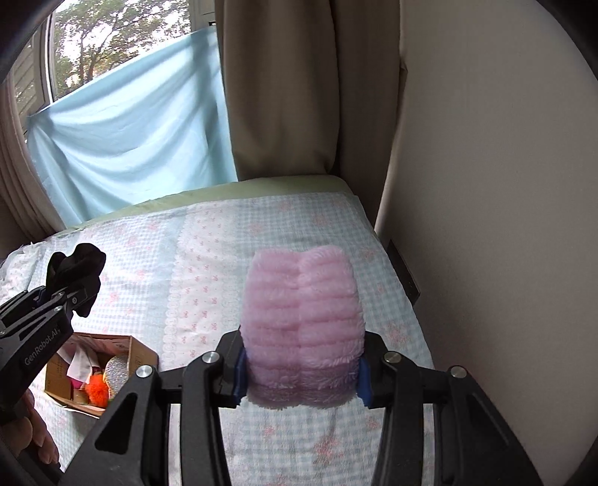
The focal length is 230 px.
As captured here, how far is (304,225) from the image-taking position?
621mm

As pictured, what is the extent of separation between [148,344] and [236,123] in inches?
27.39

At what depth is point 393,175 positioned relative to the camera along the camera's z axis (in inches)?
28.86

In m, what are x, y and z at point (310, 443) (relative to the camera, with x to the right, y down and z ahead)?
(0.017, 0.312, 0.287)

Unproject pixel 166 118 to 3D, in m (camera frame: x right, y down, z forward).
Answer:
(-0.564, -0.580, 0.719)

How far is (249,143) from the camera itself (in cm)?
71.4

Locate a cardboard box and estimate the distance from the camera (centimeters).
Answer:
(138, 353), 31.9 centimeters

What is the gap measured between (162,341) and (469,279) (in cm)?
72.0

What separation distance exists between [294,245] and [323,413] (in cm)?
39.4

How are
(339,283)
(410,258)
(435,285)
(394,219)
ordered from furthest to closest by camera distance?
(394,219) → (410,258) → (435,285) → (339,283)

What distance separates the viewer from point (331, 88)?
571 millimetres

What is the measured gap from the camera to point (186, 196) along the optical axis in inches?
29.67

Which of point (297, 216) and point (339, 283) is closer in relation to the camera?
point (339, 283)

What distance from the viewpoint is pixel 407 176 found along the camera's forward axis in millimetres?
647

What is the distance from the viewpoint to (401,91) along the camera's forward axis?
0.54m

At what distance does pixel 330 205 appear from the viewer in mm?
674

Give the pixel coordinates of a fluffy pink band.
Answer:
(302, 325)

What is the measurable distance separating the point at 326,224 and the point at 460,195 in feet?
1.21

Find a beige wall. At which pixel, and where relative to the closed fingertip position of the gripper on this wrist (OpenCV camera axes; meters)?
(486, 186), offset (0.392, -0.183, 0.220)

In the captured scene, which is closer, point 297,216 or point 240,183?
point 297,216
